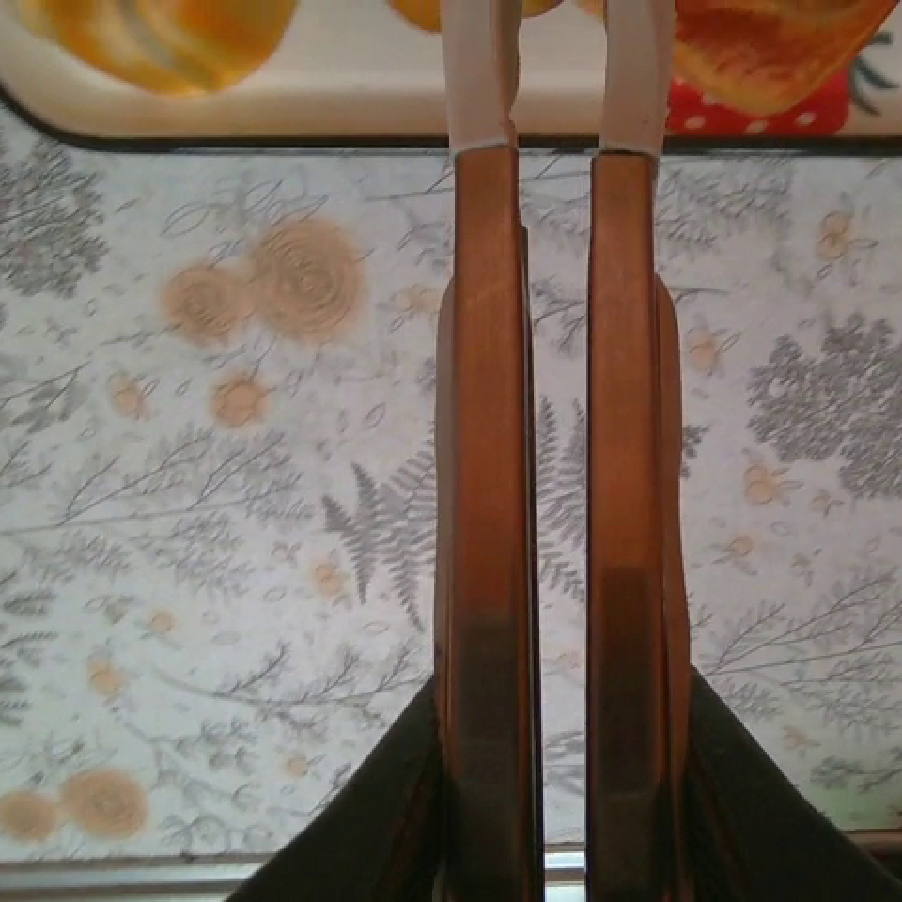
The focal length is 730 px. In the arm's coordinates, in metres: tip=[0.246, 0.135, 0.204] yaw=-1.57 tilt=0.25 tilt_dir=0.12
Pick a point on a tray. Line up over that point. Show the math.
Tray: pixel (354, 79)
Spot straight below the gripper: (557, 702)
Gap right in the image ≈ -0.072 m
Gap up in the image ≈ 0.127 m
Image right, in the arm's axes = (cos(yaw), sin(yaw)) = (cos(-1.57), sin(-1.57)) = (0.001, -1.000)
Image up, in the arm's axes = (-sin(yaw), cos(yaw)) = (1.000, 0.001)
Move = gap right × image right + gap up × image up = -0.072 × (0.001, -1.000) + 0.127 × (1.000, 0.001) = (0.127, 0.072) m
Goal = tip + move = (0.246, 0.135) + (0.127, 0.072) = (0.373, 0.207) m
Length of the move = √(0.127² + 0.072²) = 0.146 m
Lined up already (within 0.02 m)? 0.146 ≥ 0.02, so no
